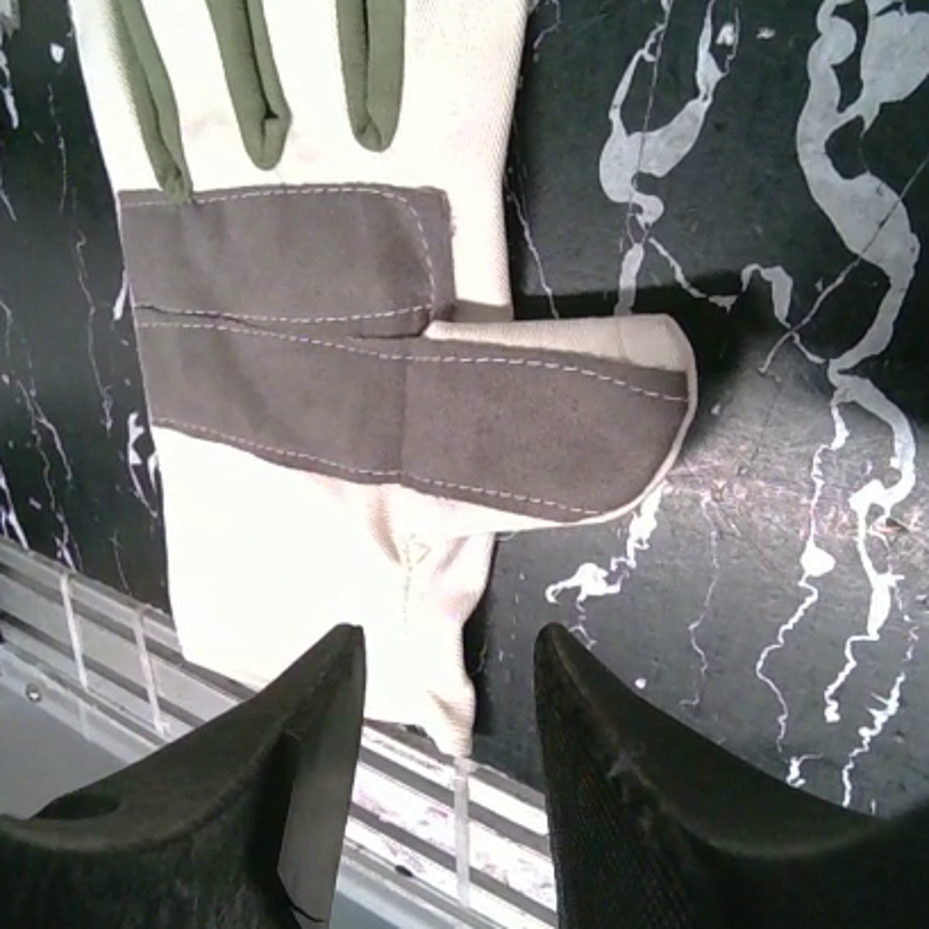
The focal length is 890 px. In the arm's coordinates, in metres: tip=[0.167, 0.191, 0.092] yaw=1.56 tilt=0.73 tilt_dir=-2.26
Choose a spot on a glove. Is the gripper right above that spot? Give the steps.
Glove: pixel (360, 419)
Spot straight below the gripper: (618, 515)
Error right in the image ≈ -0.075 m
Error up in the image ≈ 0.008 m
Image right, in the arm's axes = (cos(yaw), sin(yaw)) = (cos(1.56), sin(1.56)) = (0.011, 1.000)
Image up, in the arm's axes = (-sin(yaw), cos(yaw)) = (-1.000, 0.011)
Move = error right × image right + error up × image up = -0.075 × (0.011, 1.000) + 0.008 × (-1.000, 0.011) = (-0.009, -0.075) m
Goal = tip + move = (0.167, 0.191) + (-0.009, -0.075) = (0.158, 0.116) m
Distance to move = √((-0.009)² + (-0.075)²) = 0.076 m
Lined up (within 0.02 m)? 0.076 ≥ 0.02, so no
